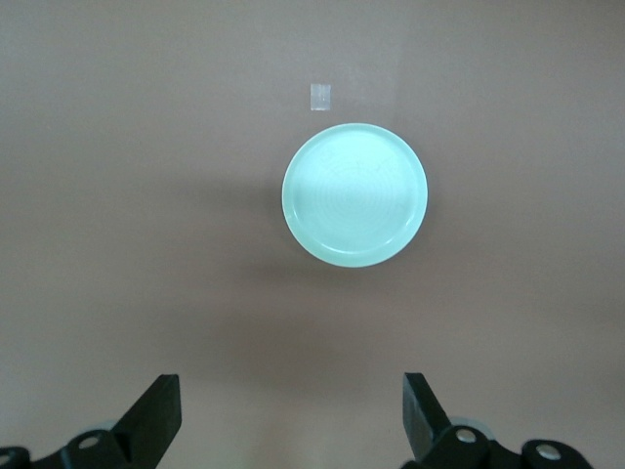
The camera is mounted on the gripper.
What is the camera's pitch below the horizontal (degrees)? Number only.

74

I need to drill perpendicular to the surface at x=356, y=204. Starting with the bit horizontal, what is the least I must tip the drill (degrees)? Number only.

89

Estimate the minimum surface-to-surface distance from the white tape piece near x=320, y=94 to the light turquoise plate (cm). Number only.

2.0

